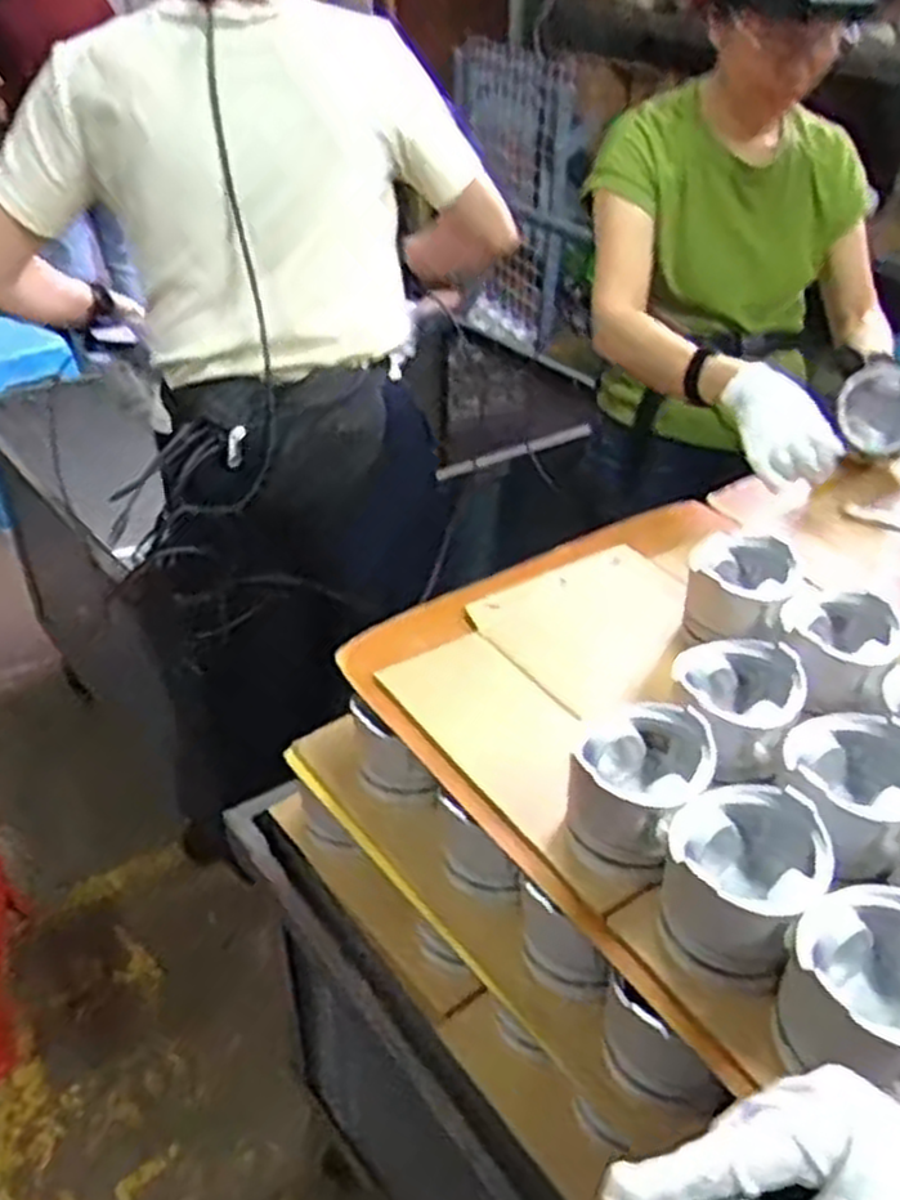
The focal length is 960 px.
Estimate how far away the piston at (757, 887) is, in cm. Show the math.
Opposite edges: (746, 784), (747, 988)
True size: about 13.7 cm
Apparent size = sqrt((747 - 746)^2 + (988 - 784)^2) = 204 px
Distance = focal length * true size / apparent size = 960 * 13.7 / 204 = 64.5 cm
